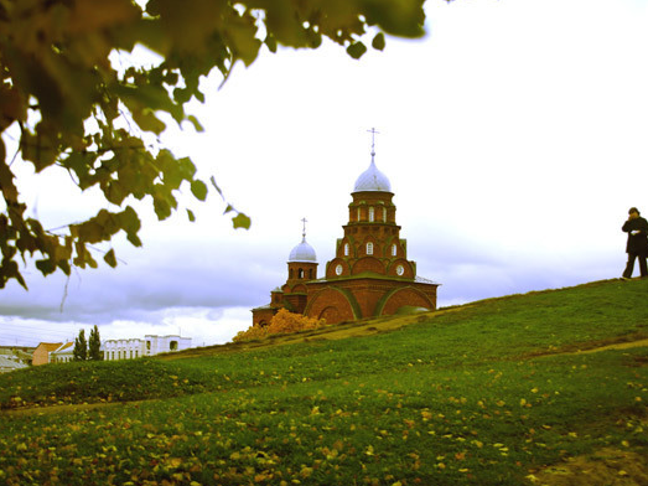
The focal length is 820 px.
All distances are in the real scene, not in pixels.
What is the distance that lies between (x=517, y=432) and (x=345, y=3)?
7364mm

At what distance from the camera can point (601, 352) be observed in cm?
1417

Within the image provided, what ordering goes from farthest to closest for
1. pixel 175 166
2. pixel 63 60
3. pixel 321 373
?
1. pixel 321 373
2. pixel 175 166
3. pixel 63 60

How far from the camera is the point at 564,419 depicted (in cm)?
888

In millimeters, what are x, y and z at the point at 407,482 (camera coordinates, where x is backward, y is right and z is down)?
(-6962, 722, 2087)

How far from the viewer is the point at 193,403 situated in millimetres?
11378

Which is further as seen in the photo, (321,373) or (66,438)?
(321,373)

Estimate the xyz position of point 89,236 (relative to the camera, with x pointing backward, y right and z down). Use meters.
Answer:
(-4.07, -1.14, -0.03)

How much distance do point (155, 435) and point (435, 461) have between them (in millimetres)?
2993

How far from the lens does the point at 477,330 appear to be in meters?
19.2

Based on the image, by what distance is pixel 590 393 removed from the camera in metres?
9.96

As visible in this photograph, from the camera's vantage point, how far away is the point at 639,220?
68.7 feet

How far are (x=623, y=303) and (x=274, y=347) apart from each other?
8722 millimetres

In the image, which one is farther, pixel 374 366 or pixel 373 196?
pixel 373 196

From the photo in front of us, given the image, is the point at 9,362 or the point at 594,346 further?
the point at 9,362

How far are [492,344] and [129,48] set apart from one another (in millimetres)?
15648

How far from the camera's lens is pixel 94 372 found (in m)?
15.0

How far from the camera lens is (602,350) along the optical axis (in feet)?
48.9

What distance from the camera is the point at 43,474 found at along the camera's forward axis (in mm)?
6912

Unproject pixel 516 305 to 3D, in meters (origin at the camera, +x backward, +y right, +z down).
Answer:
(-22.03, 5.27, 1.72)

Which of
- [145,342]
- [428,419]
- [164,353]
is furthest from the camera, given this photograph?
[145,342]

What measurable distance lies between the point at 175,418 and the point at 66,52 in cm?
660

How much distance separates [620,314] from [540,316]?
1909mm
